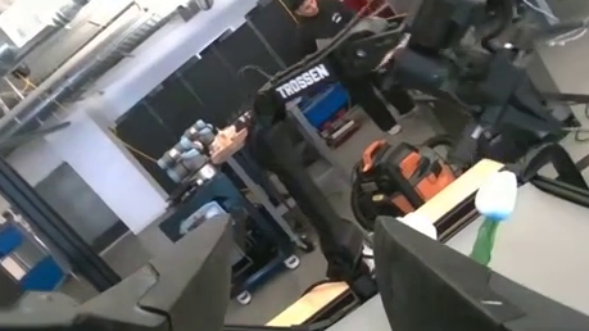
dist the spot at (315,159) to the spot at (580,99), in cm? Round it. Return JSON. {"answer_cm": 187}
Which one's nearer, the spot at (452,116) or the spot at (145,112)? Return JSON. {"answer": "spot at (452,116)"}
Using depth, how far is the spot at (452,116) from the spot at (145,112), in cm? Round it. Return JSON. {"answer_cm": 317}
Can you tell if the spot at (318,166) is closer to the camera than the spot at (580,99)? Return JSON. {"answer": false}
